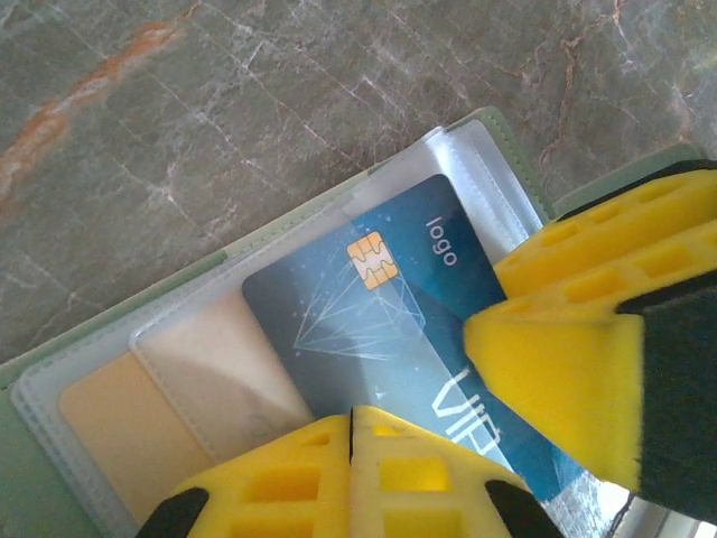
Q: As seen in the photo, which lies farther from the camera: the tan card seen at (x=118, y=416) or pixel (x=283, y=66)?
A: pixel (x=283, y=66)
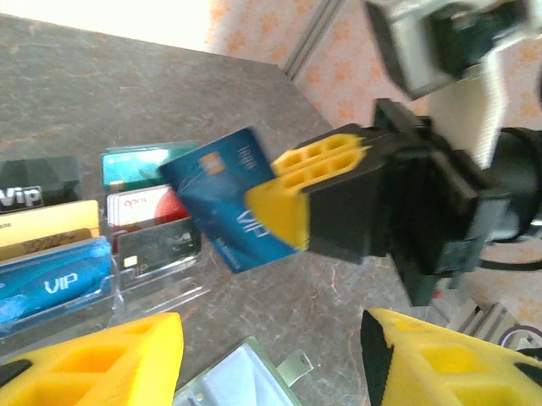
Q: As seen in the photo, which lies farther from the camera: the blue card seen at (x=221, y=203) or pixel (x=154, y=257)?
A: pixel (x=154, y=257)
